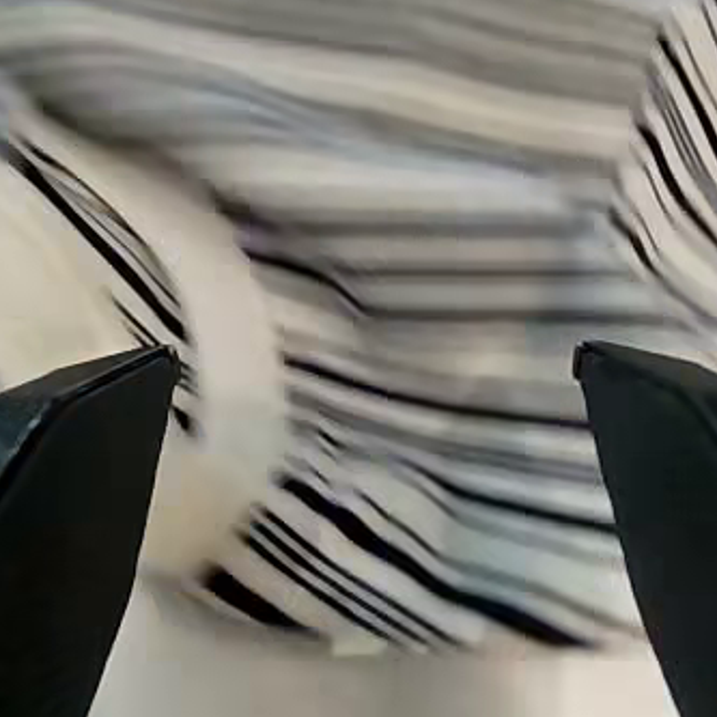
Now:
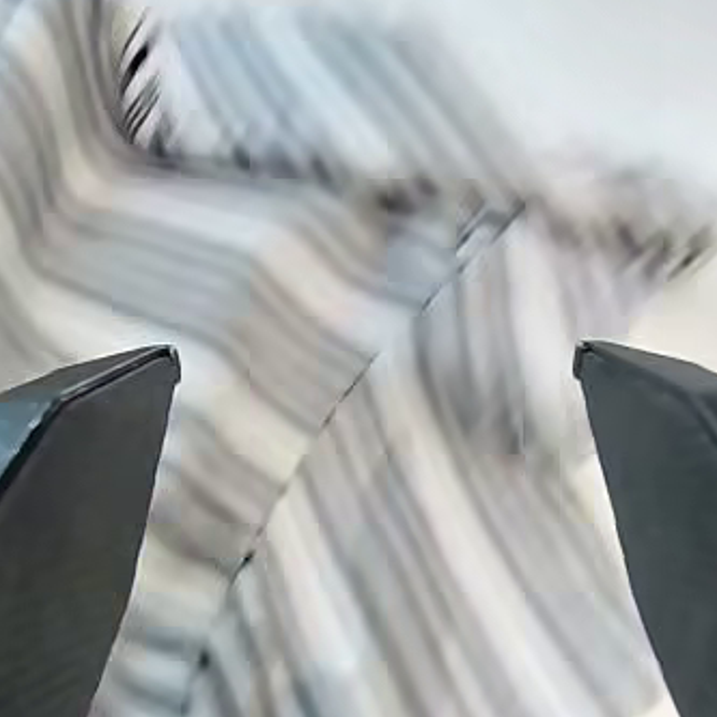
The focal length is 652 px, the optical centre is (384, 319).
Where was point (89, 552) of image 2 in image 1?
on the gripper
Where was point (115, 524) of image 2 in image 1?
on the gripper
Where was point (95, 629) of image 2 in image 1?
on the gripper
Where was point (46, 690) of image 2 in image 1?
on the gripper
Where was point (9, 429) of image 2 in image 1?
on the gripper
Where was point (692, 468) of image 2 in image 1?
on the gripper
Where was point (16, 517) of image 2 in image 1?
on the gripper
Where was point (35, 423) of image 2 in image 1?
on the gripper
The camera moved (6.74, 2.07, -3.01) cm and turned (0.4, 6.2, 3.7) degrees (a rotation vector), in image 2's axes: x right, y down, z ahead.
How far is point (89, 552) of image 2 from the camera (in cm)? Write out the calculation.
Match in image 1: it moves with the camera, so can't triangulate
Depth ~ 7.5 cm
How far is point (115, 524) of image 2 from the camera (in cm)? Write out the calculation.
Match in image 1: it moves with the camera, so can't triangulate
Depth ~ 8.2 cm
